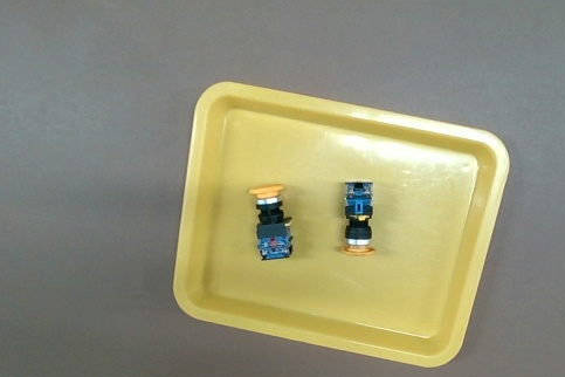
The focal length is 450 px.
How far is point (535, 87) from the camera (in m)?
0.469
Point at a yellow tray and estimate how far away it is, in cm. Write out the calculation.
Location: (399, 303)
Edge pixels: (184, 195), (484, 254)
Span in pixels = sqrt((484 - 184)^2 + (254 - 195)^2) = 306 px
Physical span: about 33.0 cm
Depth = focal length * physical span / span in pixels = 450 * 33.0 / 306 = 48.5 cm
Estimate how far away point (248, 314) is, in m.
0.524
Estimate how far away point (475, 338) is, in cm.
52.6
